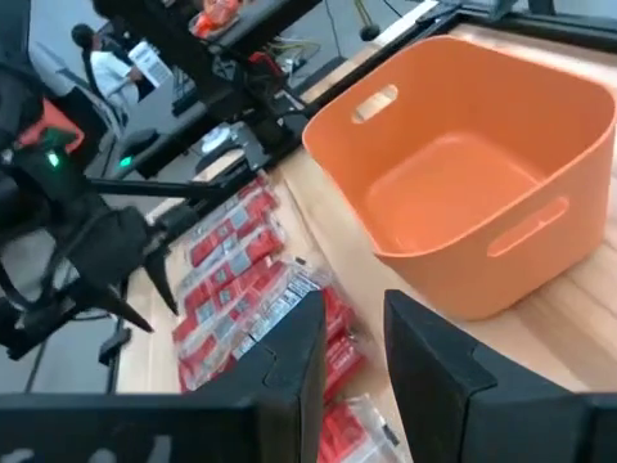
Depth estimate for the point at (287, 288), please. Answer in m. 0.437 meters
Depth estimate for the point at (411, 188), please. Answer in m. 0.470 meters
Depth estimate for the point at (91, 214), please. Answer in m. 0.375 meters
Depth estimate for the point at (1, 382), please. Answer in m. 2.565 meters
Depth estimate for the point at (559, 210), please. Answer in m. 0.259 meters
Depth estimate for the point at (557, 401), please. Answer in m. 0.041 meters
